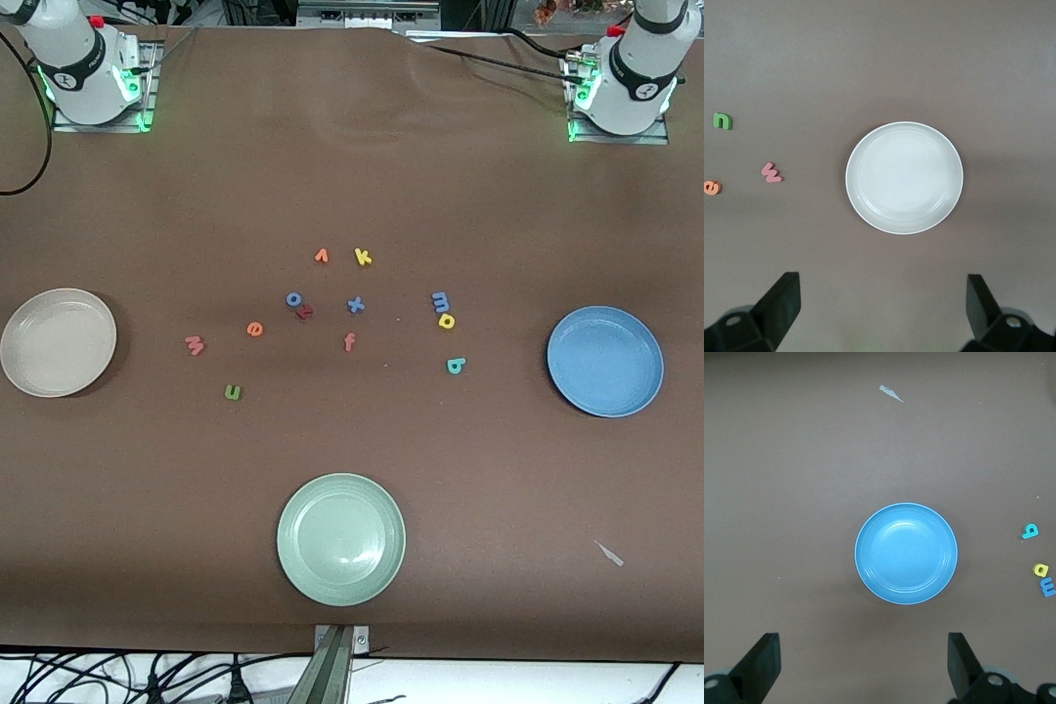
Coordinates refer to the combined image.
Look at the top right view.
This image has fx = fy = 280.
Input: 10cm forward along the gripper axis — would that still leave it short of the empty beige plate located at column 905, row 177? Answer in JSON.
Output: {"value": true}
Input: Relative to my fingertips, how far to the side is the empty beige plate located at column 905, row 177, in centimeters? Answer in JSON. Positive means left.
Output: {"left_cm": -1.5}
